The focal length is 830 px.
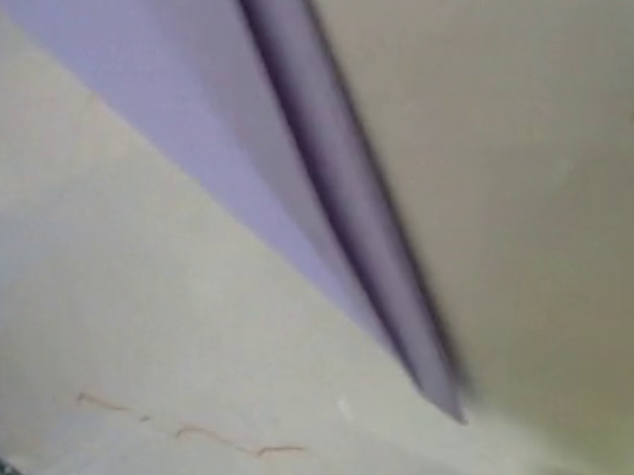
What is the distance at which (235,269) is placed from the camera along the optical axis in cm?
12.5

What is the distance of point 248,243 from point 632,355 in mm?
59

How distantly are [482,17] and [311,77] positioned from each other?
25mm

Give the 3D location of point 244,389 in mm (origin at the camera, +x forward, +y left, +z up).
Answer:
(141, 12, -25)

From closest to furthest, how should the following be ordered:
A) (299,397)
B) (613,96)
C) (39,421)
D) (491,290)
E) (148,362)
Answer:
1. (613,96)
2. (491,290)
3. (299,397)
4. (148,362)
5. (39,421)

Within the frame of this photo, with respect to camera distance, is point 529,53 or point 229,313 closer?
point 529,53

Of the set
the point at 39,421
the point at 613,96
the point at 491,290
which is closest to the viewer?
the point at 613,96

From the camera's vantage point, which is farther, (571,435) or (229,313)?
(229,313)

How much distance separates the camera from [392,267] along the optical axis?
0.315ft

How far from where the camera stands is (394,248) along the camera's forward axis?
0.095 metres

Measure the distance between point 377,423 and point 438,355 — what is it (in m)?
0.022

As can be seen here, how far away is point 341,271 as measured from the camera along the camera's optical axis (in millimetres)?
103

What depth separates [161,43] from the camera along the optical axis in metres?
0.112

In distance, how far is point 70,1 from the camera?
12.5cm

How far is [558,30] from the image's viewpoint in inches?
2.65

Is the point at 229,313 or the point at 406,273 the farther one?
the point at 229,313

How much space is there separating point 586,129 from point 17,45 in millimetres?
108

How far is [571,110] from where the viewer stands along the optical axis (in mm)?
70

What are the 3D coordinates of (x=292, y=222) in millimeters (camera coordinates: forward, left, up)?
(107, 3, 2)

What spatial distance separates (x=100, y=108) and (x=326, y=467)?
67 mm

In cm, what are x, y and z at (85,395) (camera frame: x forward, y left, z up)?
(20.8, 5.6, -3.9)

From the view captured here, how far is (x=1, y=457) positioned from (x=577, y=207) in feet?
0.961

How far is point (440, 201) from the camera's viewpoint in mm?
87
